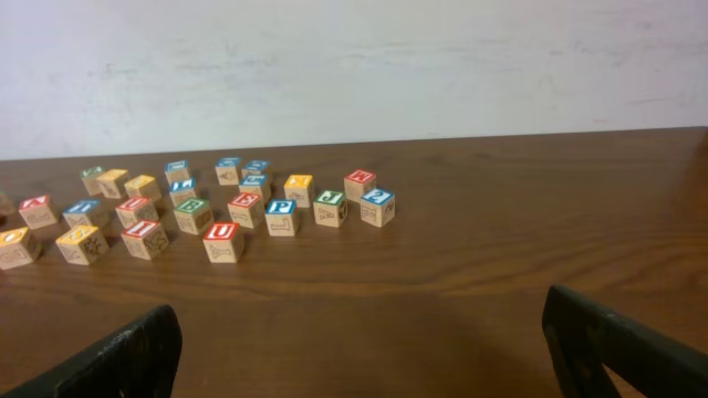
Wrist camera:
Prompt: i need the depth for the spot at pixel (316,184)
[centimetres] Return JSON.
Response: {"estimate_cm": 50.7}

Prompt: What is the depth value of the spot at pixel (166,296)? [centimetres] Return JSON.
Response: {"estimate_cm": 33.8}

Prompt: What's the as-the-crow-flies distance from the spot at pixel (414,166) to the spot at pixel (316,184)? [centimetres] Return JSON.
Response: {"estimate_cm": 14.6}

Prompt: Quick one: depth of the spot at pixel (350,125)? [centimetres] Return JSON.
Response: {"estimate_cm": 61.0}

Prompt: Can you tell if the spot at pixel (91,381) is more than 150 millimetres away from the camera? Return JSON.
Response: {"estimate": false}

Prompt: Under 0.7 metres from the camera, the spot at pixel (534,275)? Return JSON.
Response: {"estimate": true}

